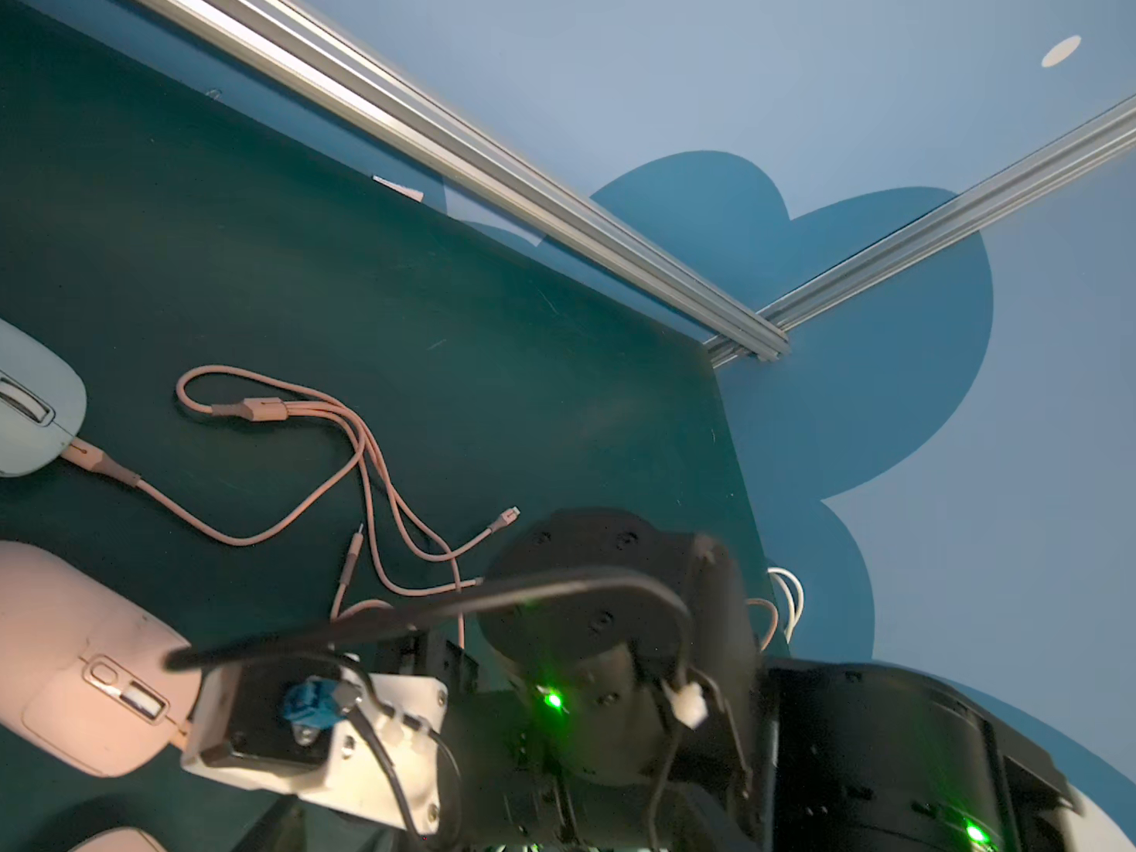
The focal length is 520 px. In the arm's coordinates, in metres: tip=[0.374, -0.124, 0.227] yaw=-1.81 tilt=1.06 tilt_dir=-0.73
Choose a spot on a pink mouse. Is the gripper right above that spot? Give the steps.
Pink mouse: at (18, 639)
Spot straight below the gripper: (202, 764)
Error right in the picture ~ -0.078 m
Error up in the picture ~ 0.039 m
Picture right, in the arm's axes = (cos(yaw), sin(yaw)) = (cos(-1.81), sin(-1.81)) = (-0.237, -0.972)
Picture up, in the arm's axes = (-sin(yaw), cos(yaw)) = (0.972, -0.237)
Move = error right * picture right + error up * picture up = -0.078 * (-0.237, -0.972) + 0.039 * (0.972, -0.237) = (0.056, 0.067) m
Target = tip + move = (0.374, -0.124) + (0.056, 0.067) = (0.430, -0.057) m
Length of the move = sqrt(0.056**2 + 0.067**2) = 0.087 m
Lined up (within 0.02 m)? 0.087 >= 0.02, so no
